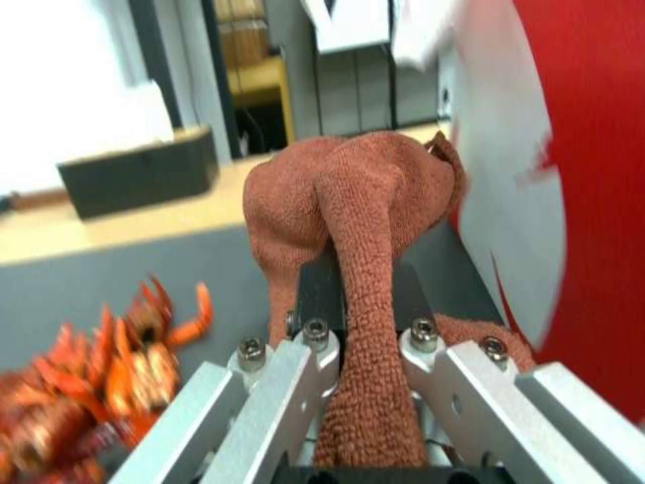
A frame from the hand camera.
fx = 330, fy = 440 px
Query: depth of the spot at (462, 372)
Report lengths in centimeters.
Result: 7.2 centimetres
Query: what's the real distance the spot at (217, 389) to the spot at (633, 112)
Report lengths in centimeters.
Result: 14.9 centimetres
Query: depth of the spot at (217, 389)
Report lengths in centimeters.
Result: 7.5 centimetres
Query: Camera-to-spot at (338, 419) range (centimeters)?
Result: 8.6 centimetres
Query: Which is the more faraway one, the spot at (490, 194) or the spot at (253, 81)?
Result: the spot at (253, 81)
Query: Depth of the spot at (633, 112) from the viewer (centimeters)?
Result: 11.3 centimetres
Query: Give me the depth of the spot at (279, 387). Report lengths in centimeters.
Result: 7.2 centimetres
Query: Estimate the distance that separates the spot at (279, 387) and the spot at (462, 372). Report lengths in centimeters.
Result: 4.0 centimetres
